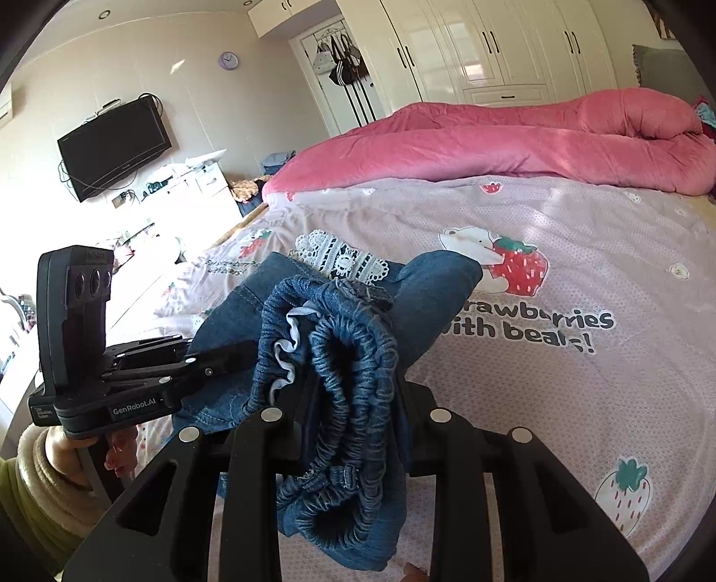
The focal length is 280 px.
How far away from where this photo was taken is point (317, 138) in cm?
301.9

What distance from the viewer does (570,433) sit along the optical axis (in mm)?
137

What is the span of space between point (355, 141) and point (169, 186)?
1.261m

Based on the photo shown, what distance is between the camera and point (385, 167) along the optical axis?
25.37 inches

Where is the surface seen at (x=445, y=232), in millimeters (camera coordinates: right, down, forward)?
(137, -95, 396)

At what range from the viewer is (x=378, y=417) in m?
0.083

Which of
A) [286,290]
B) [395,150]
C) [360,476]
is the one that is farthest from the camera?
[395,150]

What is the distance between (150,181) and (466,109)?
1912 mm

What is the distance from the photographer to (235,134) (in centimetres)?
199.1

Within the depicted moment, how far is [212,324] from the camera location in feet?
0.576

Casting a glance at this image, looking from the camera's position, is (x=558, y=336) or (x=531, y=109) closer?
(x=558, y=336)

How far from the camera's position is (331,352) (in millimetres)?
94

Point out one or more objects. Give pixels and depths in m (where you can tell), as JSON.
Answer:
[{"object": "wall TV", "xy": [114, 147]}, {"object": "gathered elastic waistband", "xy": [358, 358], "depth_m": 0.092}, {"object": "pink strawberry-print sheet", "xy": [581, 394], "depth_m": 0.154}, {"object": "lace", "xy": [340, 259]}]

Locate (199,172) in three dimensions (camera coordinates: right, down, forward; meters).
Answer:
(-1.007, -0.792, 1.443)

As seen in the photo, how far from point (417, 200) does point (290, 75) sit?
3.226 m

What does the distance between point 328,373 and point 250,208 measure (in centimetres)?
194.1

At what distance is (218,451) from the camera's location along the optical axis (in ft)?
0.208

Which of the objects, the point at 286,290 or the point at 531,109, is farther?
the point at 531,109
